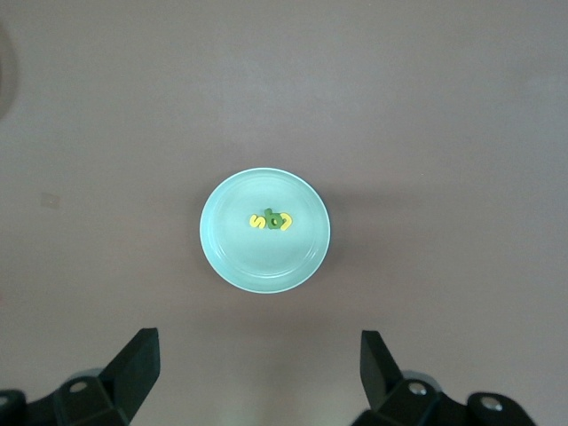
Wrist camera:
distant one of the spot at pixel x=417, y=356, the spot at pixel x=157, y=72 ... The spot at pixel x=417, y=356
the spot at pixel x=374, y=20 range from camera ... 0.481 meters
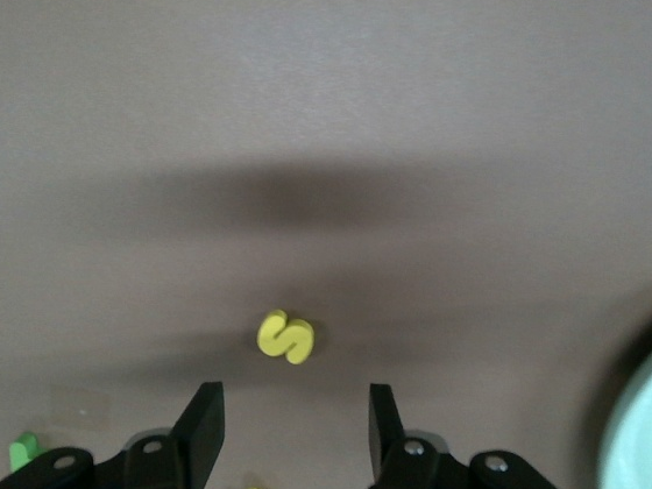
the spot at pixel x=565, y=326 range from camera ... 0.209 meters
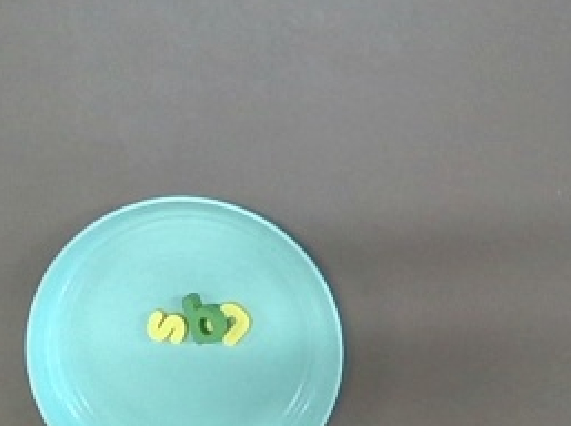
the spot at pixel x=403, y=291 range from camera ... 0.554 meters
